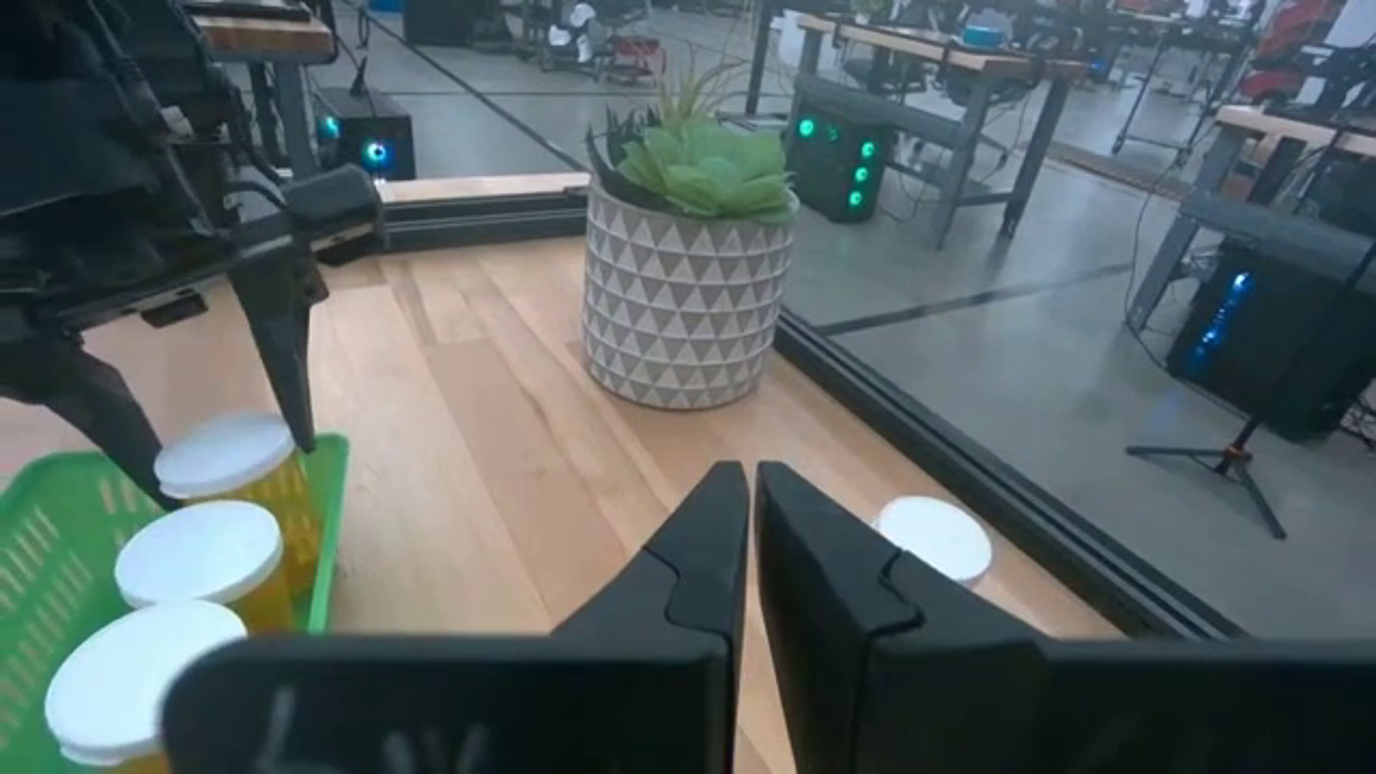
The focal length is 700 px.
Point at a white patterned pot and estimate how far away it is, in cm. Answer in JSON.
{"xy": [680, 276], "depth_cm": 39.9}
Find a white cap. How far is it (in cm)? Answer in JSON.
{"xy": [203, 555], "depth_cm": 22.8}
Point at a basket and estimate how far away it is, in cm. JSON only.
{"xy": [74, 508], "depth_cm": 26.8}
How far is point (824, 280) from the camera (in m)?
3.010
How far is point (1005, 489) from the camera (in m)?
0.392
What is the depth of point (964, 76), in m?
3.241
